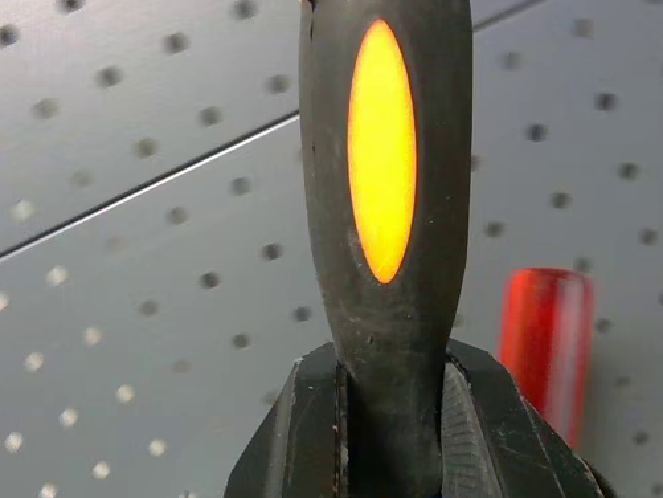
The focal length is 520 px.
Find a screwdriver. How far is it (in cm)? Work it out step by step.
Pixel: (388, 190)
Endpoints: (311, 247), (466, 247)
Apparent size = 466 - 311 = 155 px
Physical size: about 2.3 cm
Distance from the camera = focal length * physical size / apparent size = 520 * 2.3 / 155 = 7.7 cm
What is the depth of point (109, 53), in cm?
18.2
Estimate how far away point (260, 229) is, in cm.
19.6
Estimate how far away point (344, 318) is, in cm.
8.1
